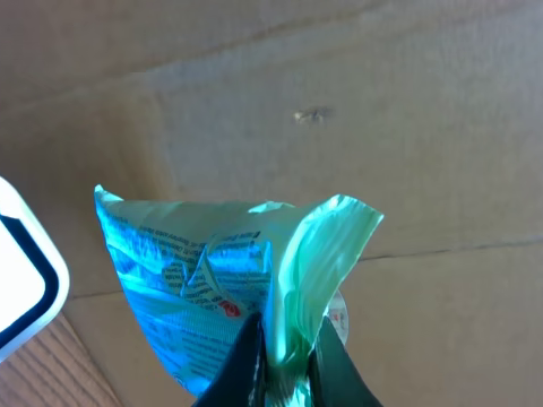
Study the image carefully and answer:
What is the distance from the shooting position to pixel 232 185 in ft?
0.765

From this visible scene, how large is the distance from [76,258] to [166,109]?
0.474ft

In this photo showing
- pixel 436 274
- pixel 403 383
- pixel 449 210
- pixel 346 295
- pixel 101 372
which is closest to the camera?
pixel 449 210

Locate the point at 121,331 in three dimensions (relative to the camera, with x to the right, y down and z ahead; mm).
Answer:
(-125, 107, 311)

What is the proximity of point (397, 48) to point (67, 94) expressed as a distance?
0.638 ft

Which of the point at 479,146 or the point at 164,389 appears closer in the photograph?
the point at 479,146

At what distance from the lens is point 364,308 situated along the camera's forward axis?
10.00 inches

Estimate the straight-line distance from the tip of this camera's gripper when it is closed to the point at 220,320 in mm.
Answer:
19

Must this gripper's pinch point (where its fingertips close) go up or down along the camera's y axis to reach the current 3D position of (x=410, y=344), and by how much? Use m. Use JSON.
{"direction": "down", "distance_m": 0.067}

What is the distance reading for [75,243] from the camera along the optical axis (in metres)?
0.277

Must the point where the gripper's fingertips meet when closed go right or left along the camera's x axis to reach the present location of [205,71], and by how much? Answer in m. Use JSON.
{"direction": "left", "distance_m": 0.041}

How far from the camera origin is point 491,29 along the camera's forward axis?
0.168m

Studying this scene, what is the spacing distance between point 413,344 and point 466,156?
142 mm

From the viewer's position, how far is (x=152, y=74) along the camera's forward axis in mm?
213

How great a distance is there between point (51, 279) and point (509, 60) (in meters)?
0.250

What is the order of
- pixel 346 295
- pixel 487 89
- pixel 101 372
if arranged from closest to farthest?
pixel 487 89, pixel 346 295, pixel 101 372

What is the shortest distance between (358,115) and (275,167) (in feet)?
0.187

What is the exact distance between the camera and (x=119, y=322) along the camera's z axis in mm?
306

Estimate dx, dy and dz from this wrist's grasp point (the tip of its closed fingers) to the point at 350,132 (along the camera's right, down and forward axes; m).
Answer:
(0.040, -0.074, 0.108)

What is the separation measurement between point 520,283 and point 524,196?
60mm

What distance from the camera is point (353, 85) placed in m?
0.192

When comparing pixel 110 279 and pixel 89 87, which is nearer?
pixel 89 87

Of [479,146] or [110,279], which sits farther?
[110,279]

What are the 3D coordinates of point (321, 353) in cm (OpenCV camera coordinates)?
(1.0, 2.9, 7.2)

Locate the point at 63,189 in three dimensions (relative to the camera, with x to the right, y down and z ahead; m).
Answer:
(-0.143, -0.010, 0.259)

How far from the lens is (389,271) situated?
9.33 inches

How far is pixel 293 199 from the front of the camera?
0.228 meters
